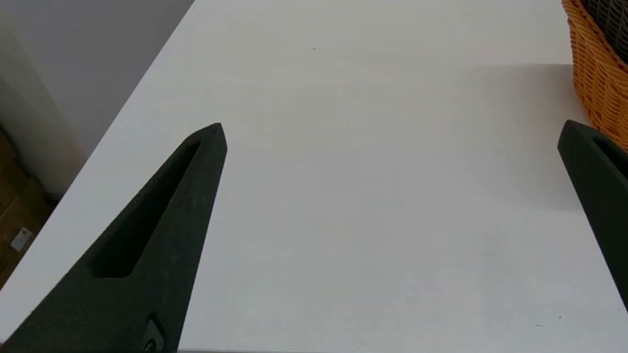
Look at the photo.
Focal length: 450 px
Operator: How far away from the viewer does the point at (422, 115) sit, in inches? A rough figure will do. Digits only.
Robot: 17
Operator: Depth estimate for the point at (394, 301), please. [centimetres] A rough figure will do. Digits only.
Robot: 30
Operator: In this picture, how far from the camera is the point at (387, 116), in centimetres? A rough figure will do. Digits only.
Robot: 43
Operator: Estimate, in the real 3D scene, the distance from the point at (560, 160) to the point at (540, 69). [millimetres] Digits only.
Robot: 148
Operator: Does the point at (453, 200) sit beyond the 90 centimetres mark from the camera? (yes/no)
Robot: No.
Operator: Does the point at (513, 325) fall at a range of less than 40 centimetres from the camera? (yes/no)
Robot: Yes.
